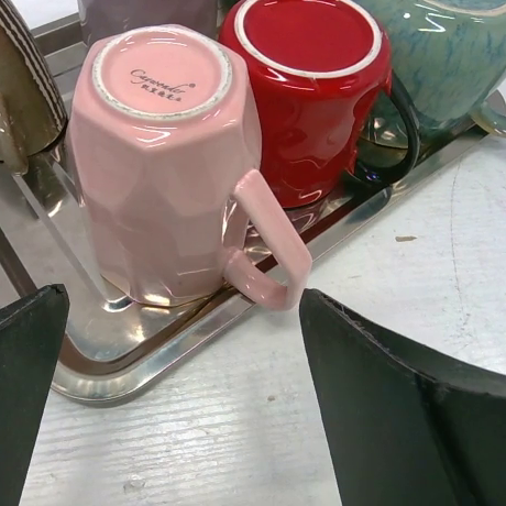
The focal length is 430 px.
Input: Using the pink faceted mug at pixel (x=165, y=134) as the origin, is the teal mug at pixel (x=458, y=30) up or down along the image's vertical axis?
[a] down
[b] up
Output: b
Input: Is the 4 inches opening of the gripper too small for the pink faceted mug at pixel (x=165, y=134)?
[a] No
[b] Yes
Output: a
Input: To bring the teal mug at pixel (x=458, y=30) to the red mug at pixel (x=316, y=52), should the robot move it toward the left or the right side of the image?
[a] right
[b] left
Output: b
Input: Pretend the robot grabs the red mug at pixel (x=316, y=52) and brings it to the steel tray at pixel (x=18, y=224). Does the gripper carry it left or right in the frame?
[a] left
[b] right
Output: a
